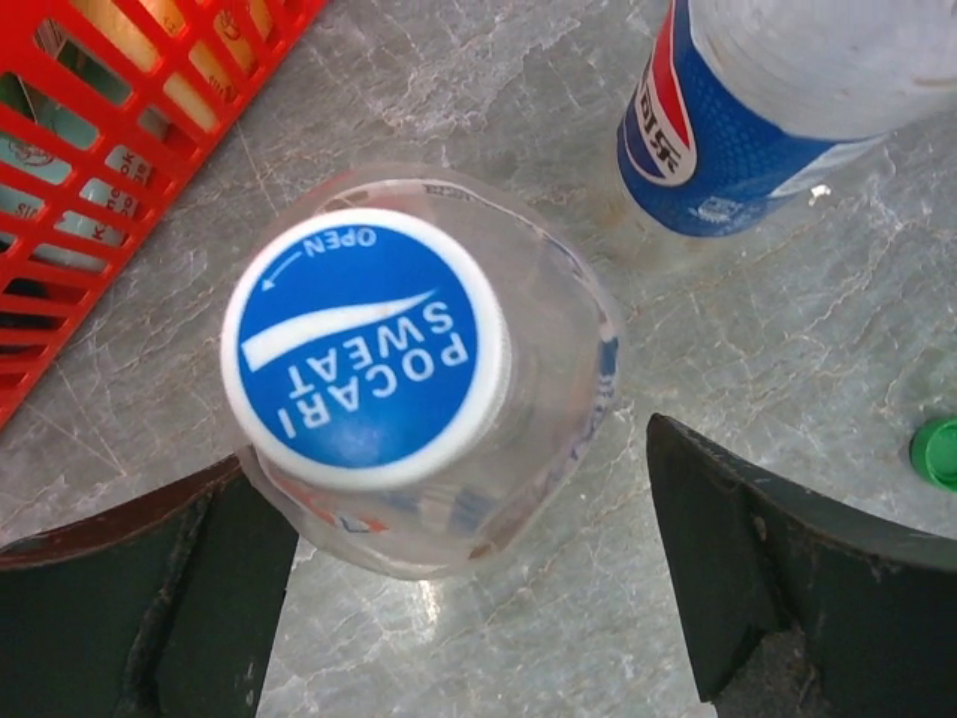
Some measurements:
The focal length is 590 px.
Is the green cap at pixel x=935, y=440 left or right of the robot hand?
right
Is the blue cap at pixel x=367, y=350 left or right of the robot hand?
left
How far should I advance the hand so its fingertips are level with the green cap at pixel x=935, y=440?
4.9 cm
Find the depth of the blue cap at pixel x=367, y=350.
6.6 cm
